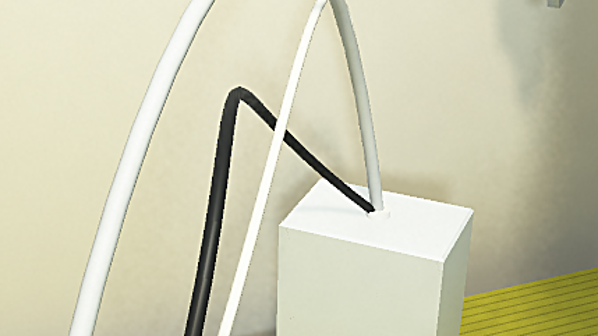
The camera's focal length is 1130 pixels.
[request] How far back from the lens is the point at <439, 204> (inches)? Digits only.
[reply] 29.3
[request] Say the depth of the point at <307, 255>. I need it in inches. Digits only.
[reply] 28.3
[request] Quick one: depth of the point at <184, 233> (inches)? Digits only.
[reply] 32.9
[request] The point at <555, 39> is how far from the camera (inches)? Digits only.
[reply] 35.4
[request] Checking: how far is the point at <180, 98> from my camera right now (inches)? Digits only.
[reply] 31.0
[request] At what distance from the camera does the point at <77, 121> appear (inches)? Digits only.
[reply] 30.1
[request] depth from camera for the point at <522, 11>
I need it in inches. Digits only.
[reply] 34.4
